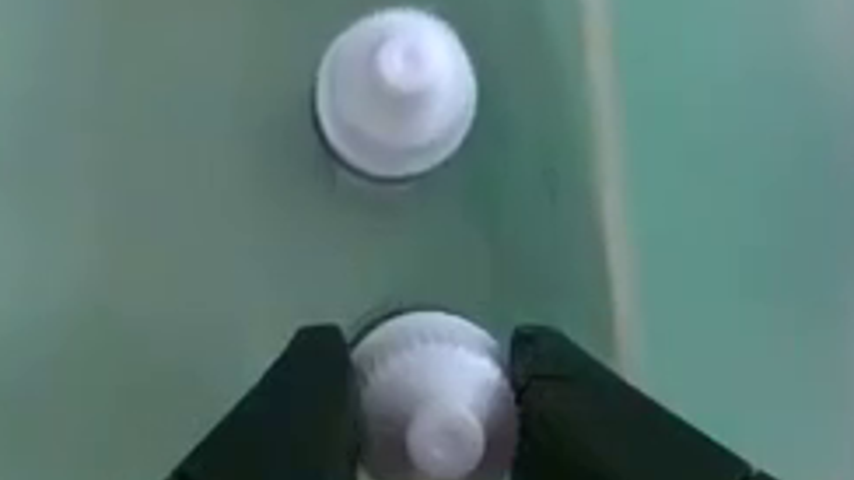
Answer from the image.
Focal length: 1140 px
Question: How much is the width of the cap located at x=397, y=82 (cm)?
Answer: 1.7 cm.

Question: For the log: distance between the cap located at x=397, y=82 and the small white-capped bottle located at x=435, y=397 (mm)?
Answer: 31 mm.

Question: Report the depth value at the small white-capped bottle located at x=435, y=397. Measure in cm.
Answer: 9.5 cm.

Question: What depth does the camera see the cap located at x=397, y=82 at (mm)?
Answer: 109 mm.

